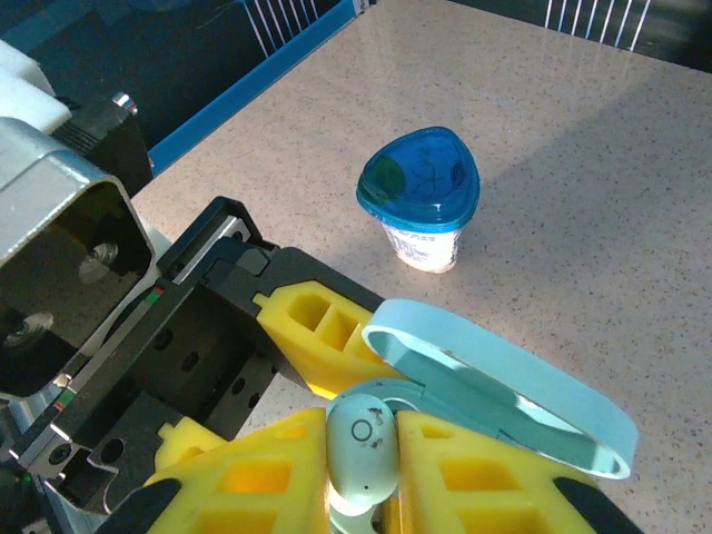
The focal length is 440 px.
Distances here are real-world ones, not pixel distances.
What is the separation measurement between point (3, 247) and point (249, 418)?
1.121 ft

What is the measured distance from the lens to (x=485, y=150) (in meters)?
0.477

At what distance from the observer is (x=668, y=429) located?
308 mm

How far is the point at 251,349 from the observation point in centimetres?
16.0

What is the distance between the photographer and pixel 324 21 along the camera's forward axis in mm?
707

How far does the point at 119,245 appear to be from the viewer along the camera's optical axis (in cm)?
9.2

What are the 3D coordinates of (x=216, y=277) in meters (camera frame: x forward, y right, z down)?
(0.129, -0.042, 0.002)

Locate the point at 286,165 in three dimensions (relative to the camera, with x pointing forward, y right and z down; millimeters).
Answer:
(535, -87, -131)

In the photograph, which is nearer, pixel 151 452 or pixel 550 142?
pixel 151 452

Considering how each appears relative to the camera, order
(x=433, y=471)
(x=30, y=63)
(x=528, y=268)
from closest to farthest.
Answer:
(x=433, y=471), (x=30, y=63), (x=528, y=268)

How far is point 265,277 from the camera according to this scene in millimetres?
130

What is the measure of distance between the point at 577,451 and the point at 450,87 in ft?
1.725

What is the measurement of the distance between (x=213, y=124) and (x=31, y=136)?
1.939ft

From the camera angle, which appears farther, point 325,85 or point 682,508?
point 325,85

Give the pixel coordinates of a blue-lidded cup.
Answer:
[421,189]

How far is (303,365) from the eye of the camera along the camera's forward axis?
138mm

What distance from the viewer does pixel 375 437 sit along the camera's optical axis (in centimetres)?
8.5

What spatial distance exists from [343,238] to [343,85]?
0.258 m
